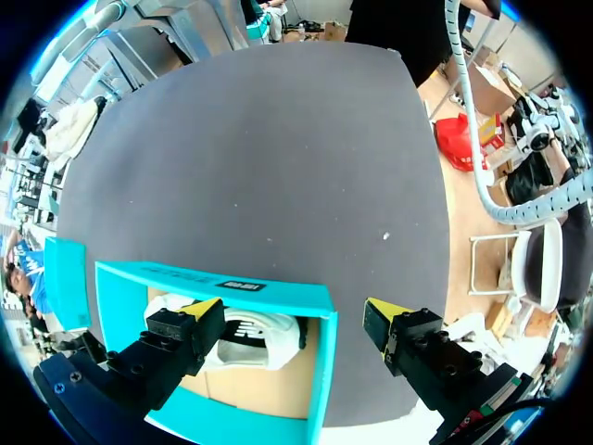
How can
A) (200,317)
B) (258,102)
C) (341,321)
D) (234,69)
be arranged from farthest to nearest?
(234,69) > (258,102) > (341,321) > (200,317)

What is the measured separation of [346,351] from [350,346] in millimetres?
12

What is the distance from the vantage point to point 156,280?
186 millimetres

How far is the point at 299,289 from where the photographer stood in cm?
24.6

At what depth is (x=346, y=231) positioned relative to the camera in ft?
0.988

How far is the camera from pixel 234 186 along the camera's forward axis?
0.331 m

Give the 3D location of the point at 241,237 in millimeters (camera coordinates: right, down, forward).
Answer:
(-89, 18, 316)

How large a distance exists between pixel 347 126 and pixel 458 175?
51.90 inches

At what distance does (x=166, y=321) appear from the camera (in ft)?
0.197

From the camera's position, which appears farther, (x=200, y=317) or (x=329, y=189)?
(x=329, y=189)

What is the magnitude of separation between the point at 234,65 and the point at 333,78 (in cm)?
28.1

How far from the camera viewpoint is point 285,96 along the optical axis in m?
0.351

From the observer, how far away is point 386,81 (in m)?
0.337

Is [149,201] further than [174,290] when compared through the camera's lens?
Yes

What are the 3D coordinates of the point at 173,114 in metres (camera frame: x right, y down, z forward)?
(-0.322, -0.299, 0.384)

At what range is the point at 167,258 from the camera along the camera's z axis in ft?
1.071

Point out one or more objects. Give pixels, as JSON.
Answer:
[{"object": "ribbed white cable", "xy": [468, 99]}]

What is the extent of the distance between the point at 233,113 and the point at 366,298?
1.447 feet
